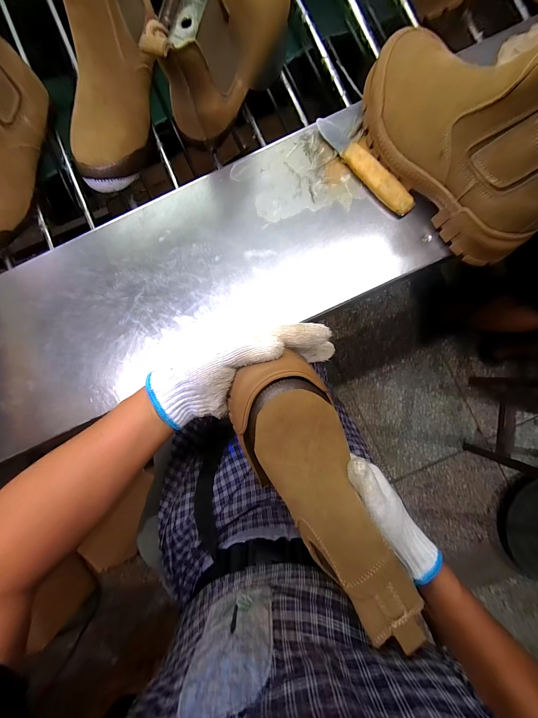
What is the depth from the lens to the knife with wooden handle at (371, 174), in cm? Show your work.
Opposite edges: (319, 119), (408, 211)
Real size across the line of sight ~ 16.5 cm
Size in the image = sqrt((408 - 319)**2 + (211 - 119)**2) = 128 px
Focal length ~ 250 px
Depth = focal length * real size / size in the image = 250 * 16.5 / 128 = 32.2 cm
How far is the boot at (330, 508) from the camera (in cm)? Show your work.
Opposite edges: (276, 358), (409, 655)
Real size across the line of sight ~ 32.3 cm
Size in the image = sqrt((409 - 276)**2 + (655 - 358)**2) = 325 px
Depth = focal length * real size / size in the image = 250 * 32.3 / 325 = 24.8 cm
